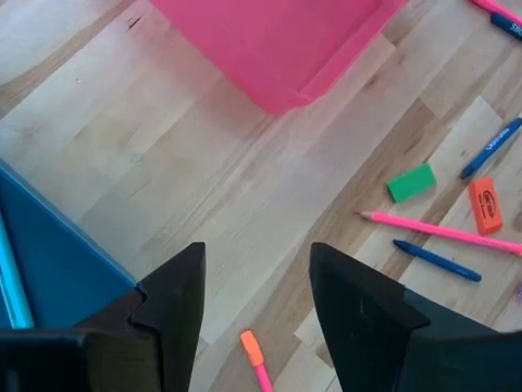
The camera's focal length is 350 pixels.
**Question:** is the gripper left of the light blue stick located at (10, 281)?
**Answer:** No

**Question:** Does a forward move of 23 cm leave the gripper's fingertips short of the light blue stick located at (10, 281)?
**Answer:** No

